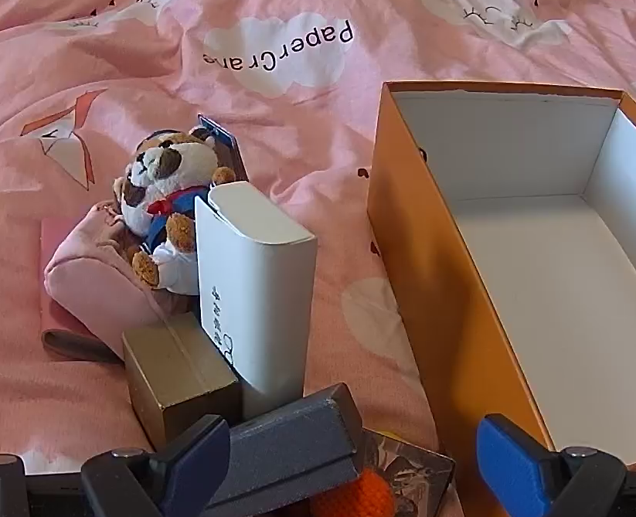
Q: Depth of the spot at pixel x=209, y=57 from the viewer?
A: 60.7 cm
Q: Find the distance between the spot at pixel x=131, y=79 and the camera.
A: 58.6 cm
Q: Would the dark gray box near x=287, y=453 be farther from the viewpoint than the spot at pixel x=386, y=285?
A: no
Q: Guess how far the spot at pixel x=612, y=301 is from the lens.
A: 41.9 cm
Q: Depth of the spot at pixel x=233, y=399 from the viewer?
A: 29.0 cm
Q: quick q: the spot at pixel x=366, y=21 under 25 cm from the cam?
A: no
